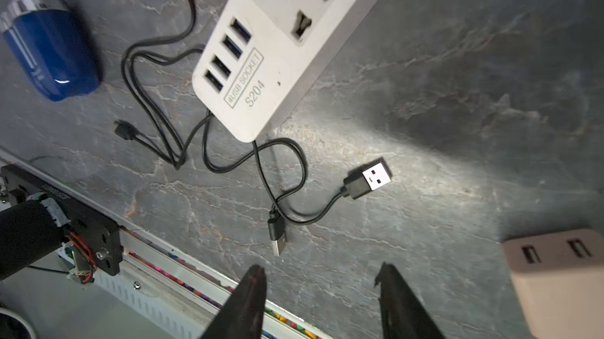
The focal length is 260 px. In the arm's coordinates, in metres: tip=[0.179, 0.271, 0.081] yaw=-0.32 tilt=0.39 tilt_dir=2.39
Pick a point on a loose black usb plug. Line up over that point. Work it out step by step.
Loose black usb plug: pixel (369, 178)
Going straight down, the gripper lands at: (362, 188)
Gap right in the picture ≈ 0.003 m
Gap up in the picture ≈ 0.006 m
Picture right, in the arm's axes = (cos(yaw), sin(yaw)) = (cos(-0.32), sin(-0.32)) = (0.949, -0.315)
Picture up, in the arm's axes = (-sin(yaw), cos(yaw)) = (0.315, 0.949)
Move = gap right · picture right + gap up · picture up = 0.003 · (0.949, -0.315) + 0.006 · (0.315, 0.949) = (0.005, 0.005) m
Goal = tip + move = (0.179, 0.271) + (0.005, 0.005) = (0.184, 0.276) m
Distance to move = √(0.005² + 0.005²) = 0.007 m
Lined up before the move (within 0.02 m)? 0.007 < 0.02, so yes
